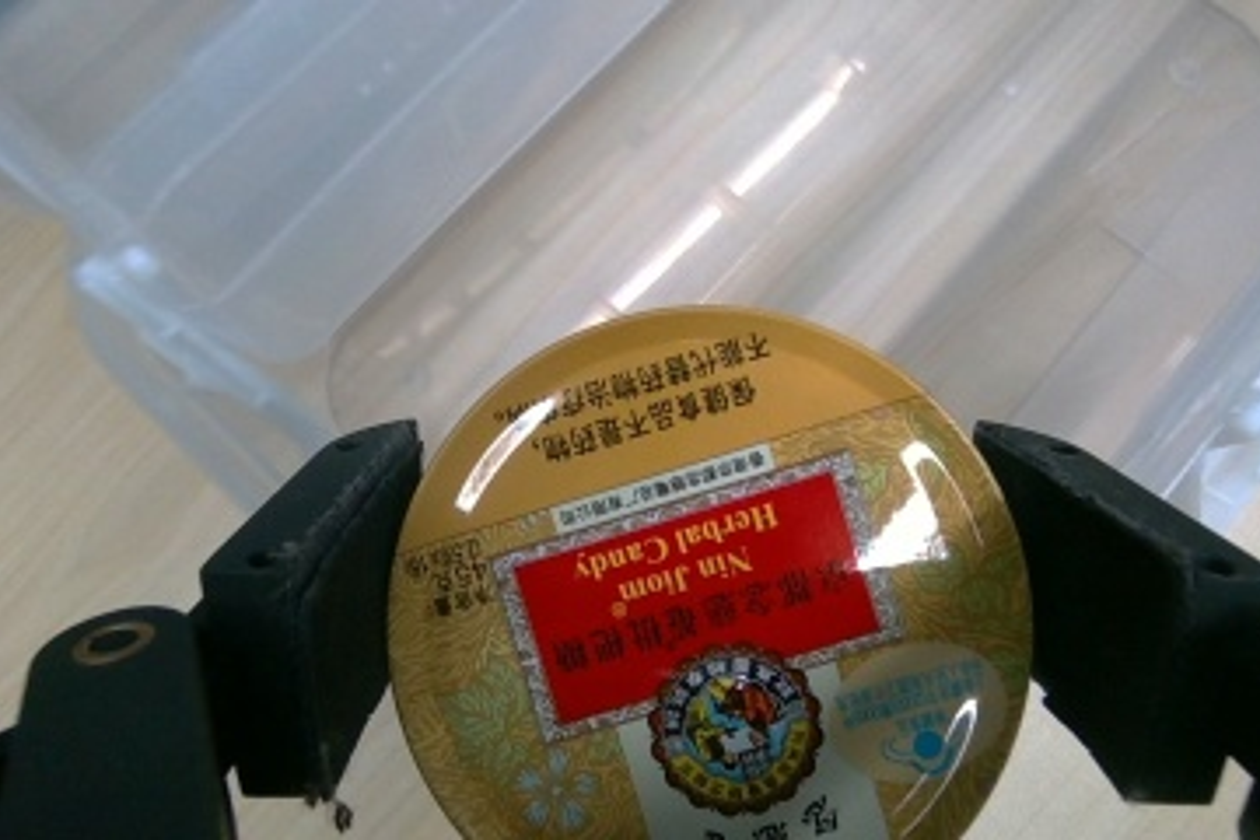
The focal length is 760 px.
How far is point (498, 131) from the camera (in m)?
0.260
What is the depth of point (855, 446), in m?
0.077
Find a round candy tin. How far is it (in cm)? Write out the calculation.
Position in the image: (712, 631)
Edge pixels: (397, 574), (1023, 574)
Size in pixels = 1023 − 397 = 626 px
True size ≈ 6.4 cm
Depth = focal length × true size / size in pixels = 760 × 6.4 / 626 = 7.8 cm
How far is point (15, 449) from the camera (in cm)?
24.3
